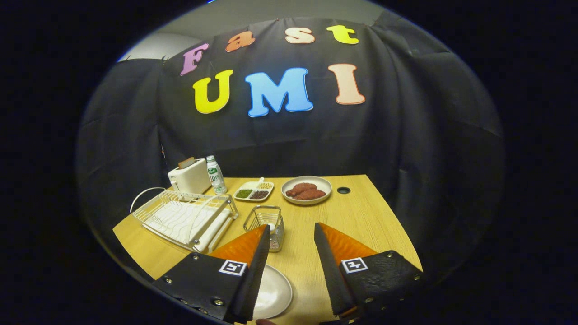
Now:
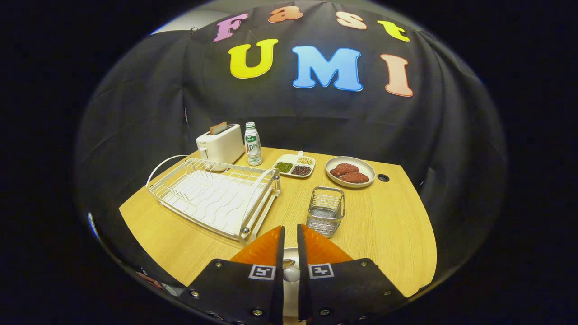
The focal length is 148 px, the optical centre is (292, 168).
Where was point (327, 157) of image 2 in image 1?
[285, 180]
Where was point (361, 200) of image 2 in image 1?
[315, 215]
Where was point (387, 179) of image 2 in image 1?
[348, 191]
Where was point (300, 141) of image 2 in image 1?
[263, 168]
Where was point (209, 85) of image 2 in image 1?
[180, 121]
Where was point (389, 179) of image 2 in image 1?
[350, 191]
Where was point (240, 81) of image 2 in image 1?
[204, 116]
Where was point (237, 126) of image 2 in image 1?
[203, 160]
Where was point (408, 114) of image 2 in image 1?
[364, 121]
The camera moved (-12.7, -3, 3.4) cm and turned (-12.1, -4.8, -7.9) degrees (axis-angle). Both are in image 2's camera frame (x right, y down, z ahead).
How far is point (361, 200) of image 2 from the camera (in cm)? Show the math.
Match in image 1: (315, 215)
Lens distortion: too large to triangulate
Depth ≈ 42.8 cm
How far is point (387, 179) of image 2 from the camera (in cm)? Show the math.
Match in image 1: (348, 191)
Lens distortion: too large to triangulate
Depth ≈ 52.8 cm
